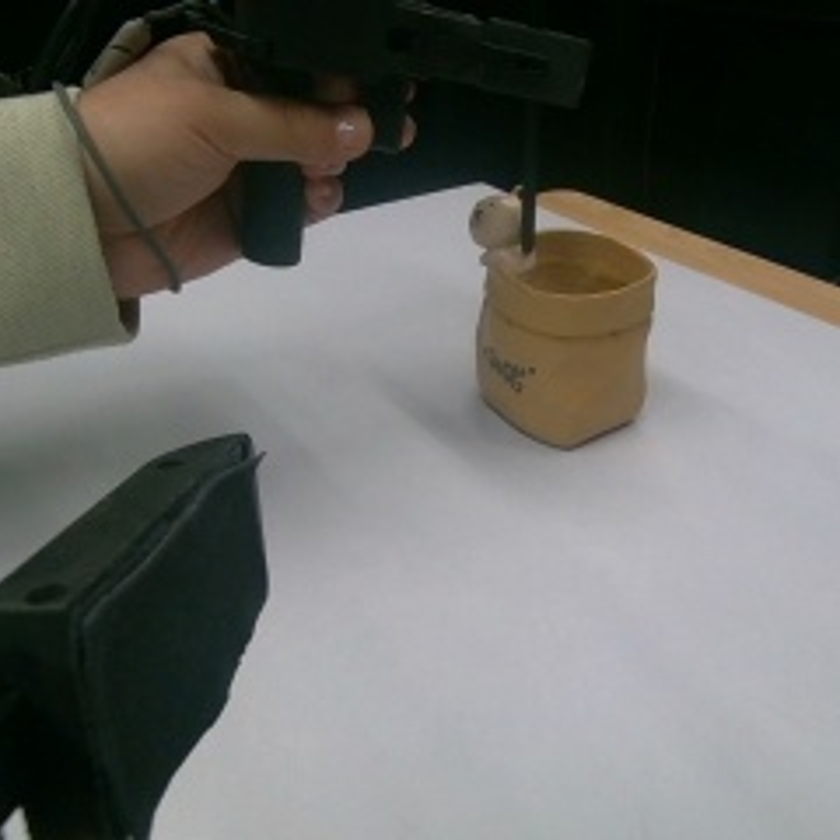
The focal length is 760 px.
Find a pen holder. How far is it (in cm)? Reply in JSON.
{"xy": [565, 309], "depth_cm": 30.8}
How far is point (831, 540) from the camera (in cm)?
30.1
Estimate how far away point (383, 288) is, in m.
0.50
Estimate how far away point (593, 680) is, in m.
0.24
